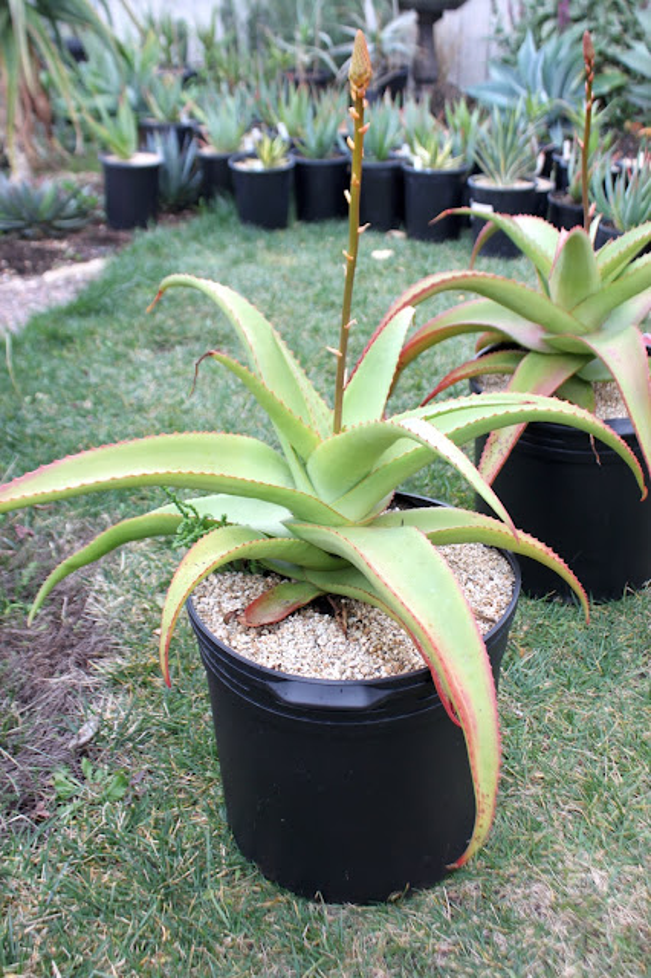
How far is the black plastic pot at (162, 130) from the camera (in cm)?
563.7
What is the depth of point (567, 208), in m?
4.164
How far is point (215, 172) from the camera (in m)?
5.191
